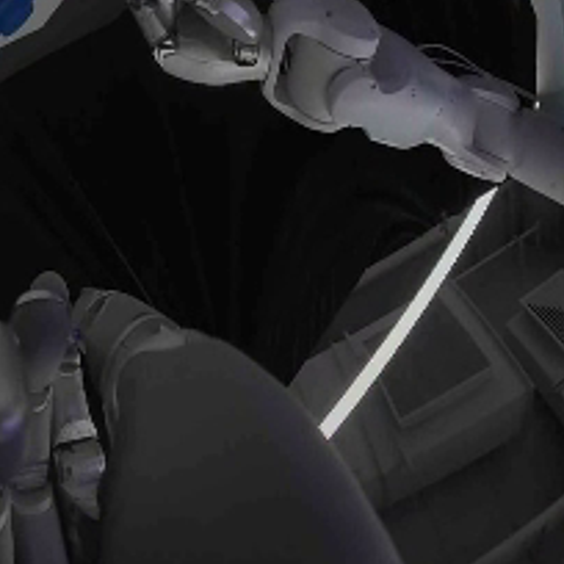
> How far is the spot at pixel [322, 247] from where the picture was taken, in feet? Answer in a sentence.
In this image, the depth of the spot at pixel [322, 247] is roughly 4.3 feet.
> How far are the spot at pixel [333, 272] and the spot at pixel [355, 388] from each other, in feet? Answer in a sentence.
The spot at pixel [355, 388] lies at a distance from the spot at pixel [333, 272] of about 2.2 feet.
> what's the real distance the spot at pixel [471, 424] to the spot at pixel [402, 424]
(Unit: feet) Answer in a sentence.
The actual distance between the spot at pixel [471, 424] and the spot at pixel [402, 424] is close to 1.4 feet.
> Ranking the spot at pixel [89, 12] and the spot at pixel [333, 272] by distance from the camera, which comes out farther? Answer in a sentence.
Of the spot at pixel [89, 12] and the spot at pixel [333, 272], the one sitting further away is the spot at pixel [333, 272].
